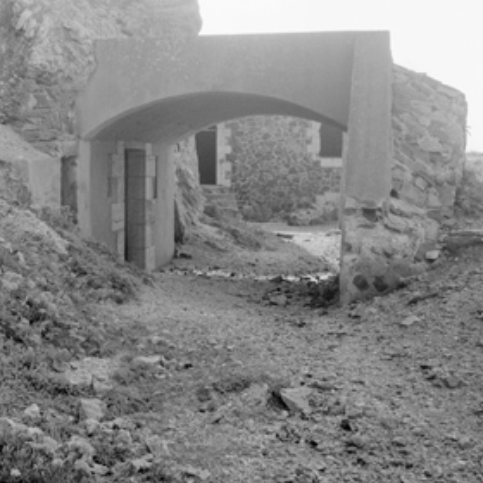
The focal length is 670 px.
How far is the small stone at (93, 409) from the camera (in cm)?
488.3
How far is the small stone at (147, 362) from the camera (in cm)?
638.9
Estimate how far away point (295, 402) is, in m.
5.367
